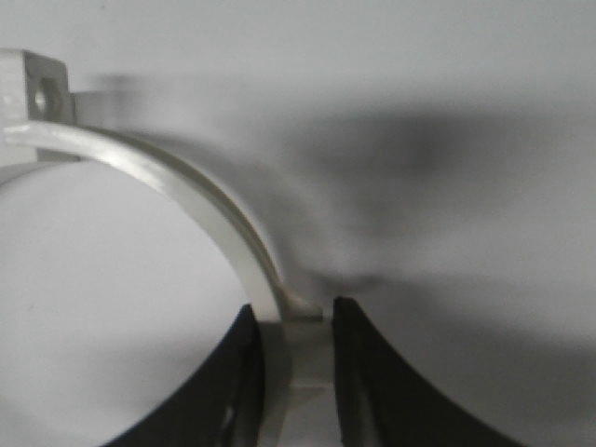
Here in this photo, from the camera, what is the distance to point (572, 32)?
0.129m

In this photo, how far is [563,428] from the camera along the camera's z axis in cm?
13.9

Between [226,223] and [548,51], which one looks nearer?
[226,223]

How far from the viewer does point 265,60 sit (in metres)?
0.132

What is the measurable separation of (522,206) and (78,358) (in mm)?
140

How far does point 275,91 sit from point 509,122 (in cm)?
6.8

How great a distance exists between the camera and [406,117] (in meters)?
0.132

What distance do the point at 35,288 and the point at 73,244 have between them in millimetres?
18

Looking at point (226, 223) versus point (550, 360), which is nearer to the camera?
point (226, 223)

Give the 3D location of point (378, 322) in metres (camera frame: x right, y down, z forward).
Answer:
(0.025, 0.033, 0.138)

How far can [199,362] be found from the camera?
0.460ft

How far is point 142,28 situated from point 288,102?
46mm

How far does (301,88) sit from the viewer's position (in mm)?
132

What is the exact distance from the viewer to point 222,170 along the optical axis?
0.441 feet

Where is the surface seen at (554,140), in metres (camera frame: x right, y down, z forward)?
(0.074, -0.021, 0.132)

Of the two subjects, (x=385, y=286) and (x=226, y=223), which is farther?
(x=385, y=286)

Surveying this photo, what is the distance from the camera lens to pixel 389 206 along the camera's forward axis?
0.135 meters

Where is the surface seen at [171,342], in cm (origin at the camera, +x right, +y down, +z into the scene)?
(-3.7, 3.9, 14.0)

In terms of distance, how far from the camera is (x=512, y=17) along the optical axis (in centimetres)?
12.9

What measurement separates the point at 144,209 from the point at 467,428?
0.104 metres

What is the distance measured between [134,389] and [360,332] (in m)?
0.084
